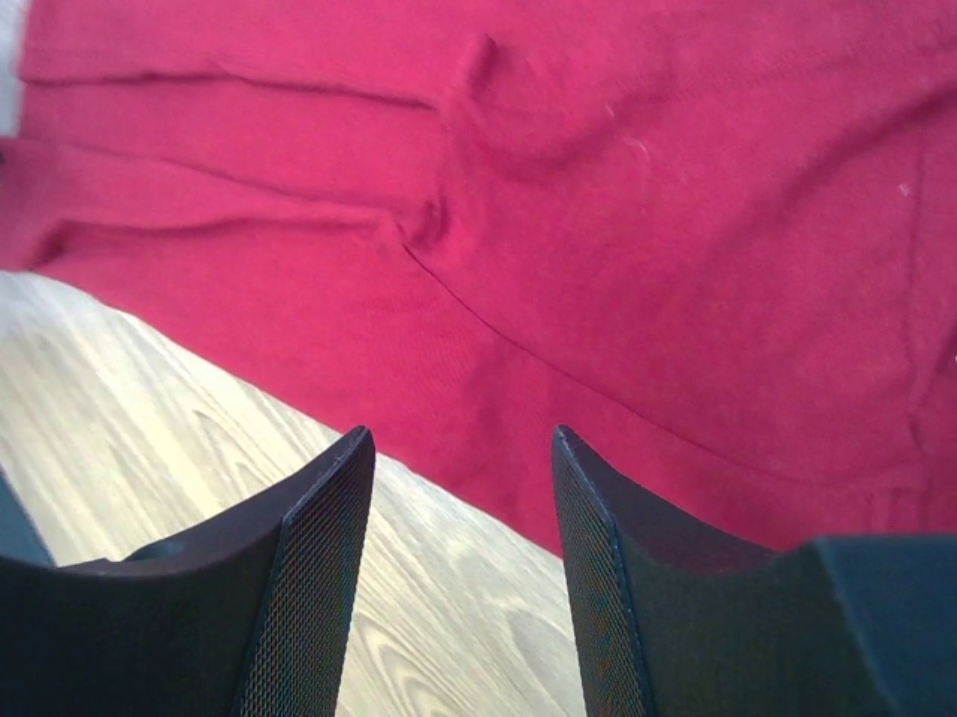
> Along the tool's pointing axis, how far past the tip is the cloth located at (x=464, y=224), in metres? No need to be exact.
0.14
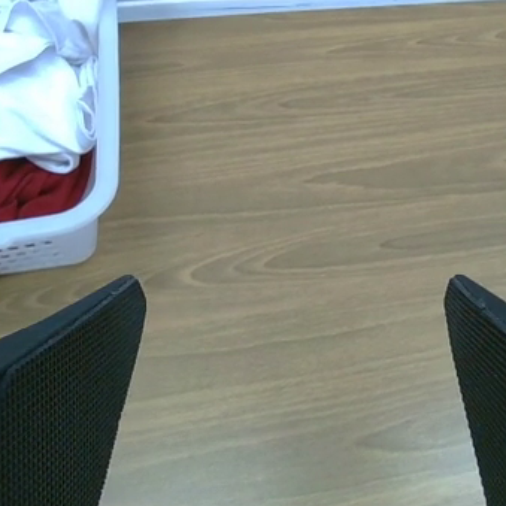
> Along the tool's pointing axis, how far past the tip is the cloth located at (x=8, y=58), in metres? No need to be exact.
0.29
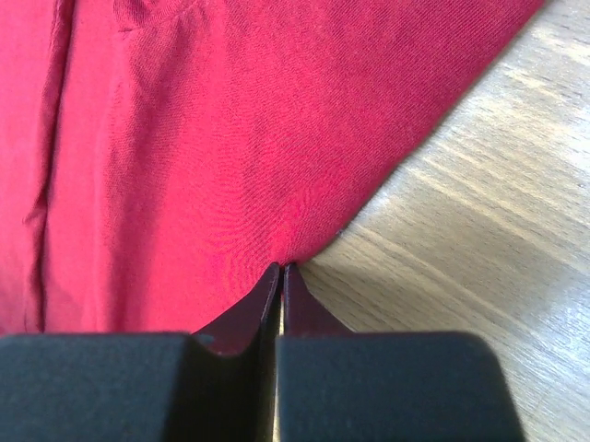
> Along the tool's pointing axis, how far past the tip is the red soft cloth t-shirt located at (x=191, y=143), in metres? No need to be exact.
0.05
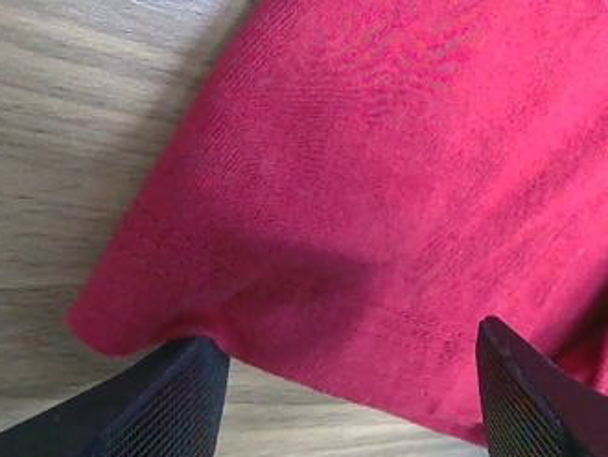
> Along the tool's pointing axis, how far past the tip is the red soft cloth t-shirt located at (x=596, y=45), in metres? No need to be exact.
0.06
